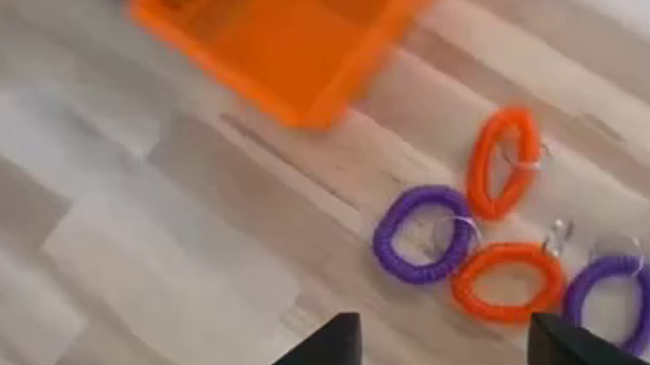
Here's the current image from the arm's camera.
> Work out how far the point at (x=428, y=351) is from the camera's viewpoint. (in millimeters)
291 millimeters
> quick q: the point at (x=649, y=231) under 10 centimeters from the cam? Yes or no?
no
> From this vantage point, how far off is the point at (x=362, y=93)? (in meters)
0.33 meters
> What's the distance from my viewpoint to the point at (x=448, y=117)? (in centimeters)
32 centimeters
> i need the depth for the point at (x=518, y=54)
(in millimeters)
317 millimeters
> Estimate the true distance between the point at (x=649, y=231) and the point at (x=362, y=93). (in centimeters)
17 centimeters
